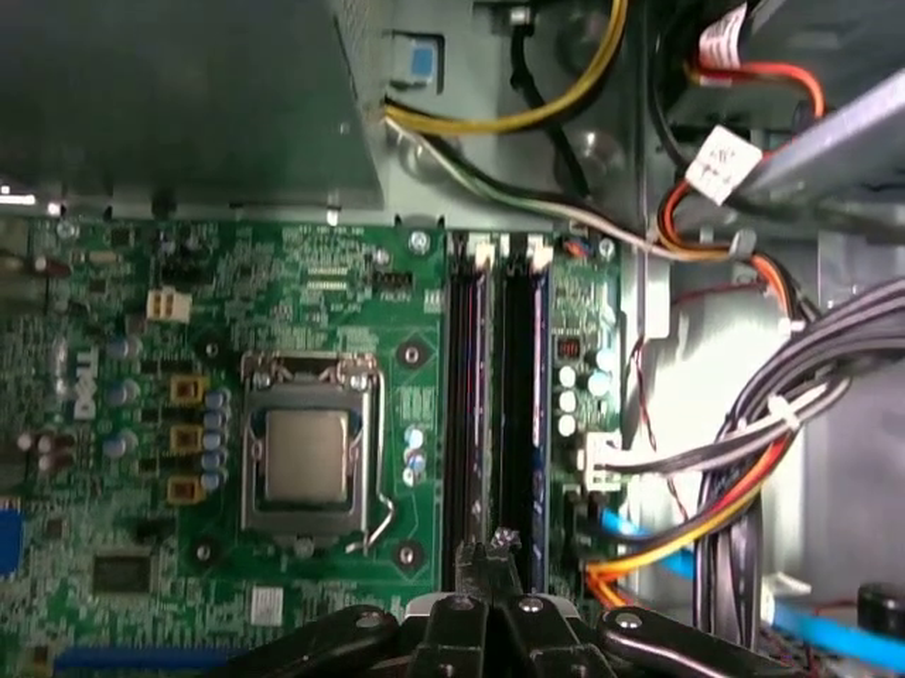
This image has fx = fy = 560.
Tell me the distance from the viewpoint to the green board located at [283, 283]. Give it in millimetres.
213 mm
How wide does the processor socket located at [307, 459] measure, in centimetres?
3.0 cm
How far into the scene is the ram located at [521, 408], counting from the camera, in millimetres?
205 mm
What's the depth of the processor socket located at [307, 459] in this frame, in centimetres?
20.4 cm
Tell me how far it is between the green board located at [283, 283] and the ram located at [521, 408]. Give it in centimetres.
10.1 cm
